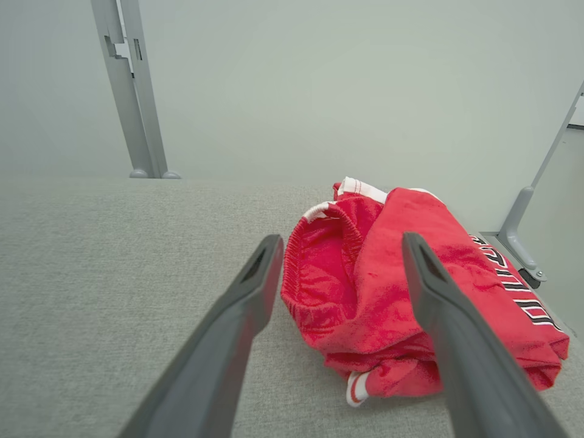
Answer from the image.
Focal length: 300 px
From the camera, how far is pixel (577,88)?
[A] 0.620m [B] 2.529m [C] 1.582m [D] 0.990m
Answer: [A]
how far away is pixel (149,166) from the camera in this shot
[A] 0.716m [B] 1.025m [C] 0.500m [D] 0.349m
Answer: [A]
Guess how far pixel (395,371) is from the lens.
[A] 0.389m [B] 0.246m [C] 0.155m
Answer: [C]
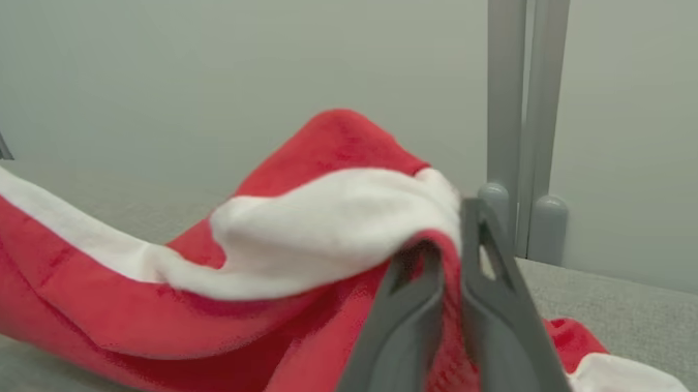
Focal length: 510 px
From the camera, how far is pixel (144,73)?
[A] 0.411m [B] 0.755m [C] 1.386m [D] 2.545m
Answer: [B]
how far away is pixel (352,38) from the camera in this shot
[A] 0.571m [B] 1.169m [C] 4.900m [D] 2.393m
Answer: [A]
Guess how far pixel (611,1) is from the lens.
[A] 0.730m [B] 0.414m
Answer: [B]
